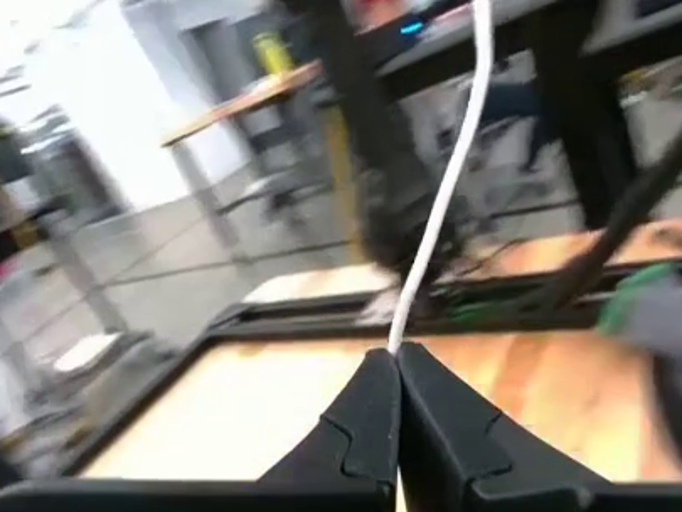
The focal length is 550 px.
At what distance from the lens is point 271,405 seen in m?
0.59

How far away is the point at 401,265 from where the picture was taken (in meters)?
0.54

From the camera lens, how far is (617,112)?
2.704 ft

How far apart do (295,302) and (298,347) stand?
0.334 feet

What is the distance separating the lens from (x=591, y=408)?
0.39 m

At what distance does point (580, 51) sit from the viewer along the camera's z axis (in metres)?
0.75

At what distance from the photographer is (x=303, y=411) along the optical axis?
1.801 ft

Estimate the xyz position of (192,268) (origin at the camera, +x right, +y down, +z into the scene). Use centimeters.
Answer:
(-111.3, 9.8, 412.2)

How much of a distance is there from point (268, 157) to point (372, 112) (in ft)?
11.26

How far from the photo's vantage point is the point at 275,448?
20.24 inches

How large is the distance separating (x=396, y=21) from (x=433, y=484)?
88.1 centimetres

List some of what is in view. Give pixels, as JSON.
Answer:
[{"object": "white cord", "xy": [453, 172]}]

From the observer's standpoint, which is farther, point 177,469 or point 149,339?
point 149,339

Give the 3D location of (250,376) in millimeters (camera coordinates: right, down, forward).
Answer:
(-112, 148, 668)

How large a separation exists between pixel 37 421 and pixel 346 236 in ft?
6.41

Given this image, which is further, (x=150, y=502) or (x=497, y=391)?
(x=497, y=391)

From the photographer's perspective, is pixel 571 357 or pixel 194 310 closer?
pixel 571 357

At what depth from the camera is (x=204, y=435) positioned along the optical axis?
1.942ft
